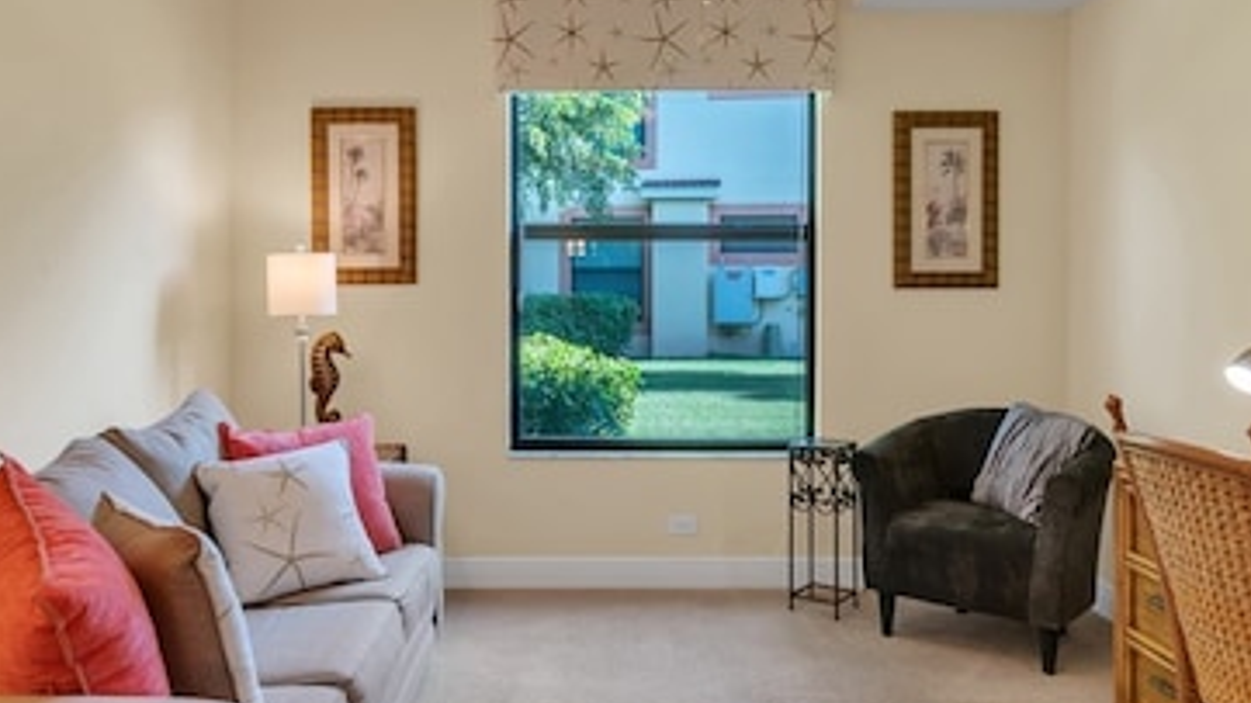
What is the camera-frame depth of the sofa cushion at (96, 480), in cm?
278.1
